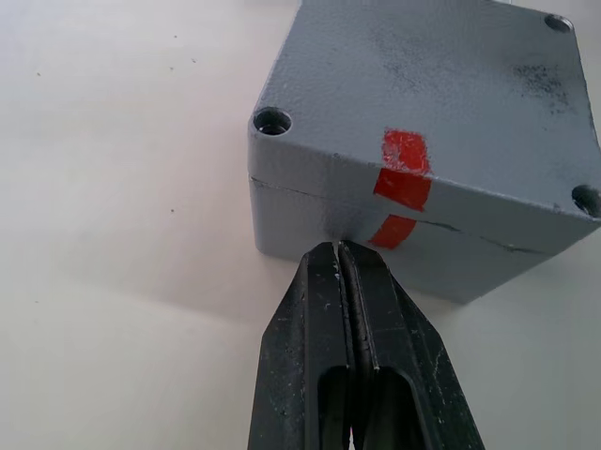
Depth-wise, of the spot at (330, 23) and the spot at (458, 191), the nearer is the spot at (458, 191).
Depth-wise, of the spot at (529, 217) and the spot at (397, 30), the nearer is the spot at (529, 217).
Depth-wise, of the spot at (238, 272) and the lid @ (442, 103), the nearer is the lid @ (442, 103).
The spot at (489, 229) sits 7.9 cm from the camera.
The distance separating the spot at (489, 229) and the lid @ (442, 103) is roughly 3.0 cm.
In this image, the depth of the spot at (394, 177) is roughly 7.3 cm.
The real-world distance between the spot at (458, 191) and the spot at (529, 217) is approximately 1.6 cm.
